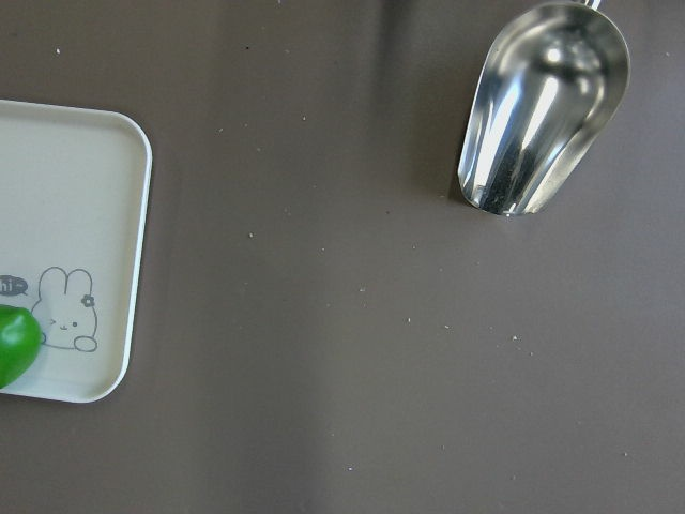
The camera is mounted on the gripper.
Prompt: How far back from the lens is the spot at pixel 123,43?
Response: 38.6 cm

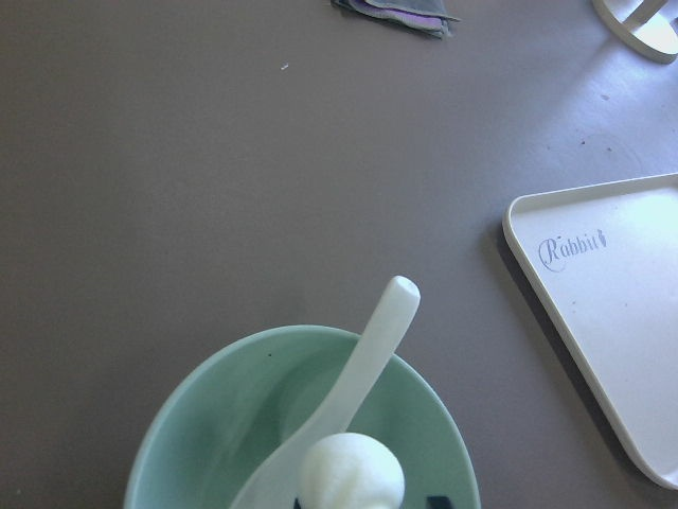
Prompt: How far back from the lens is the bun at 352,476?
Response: 15.3 cm

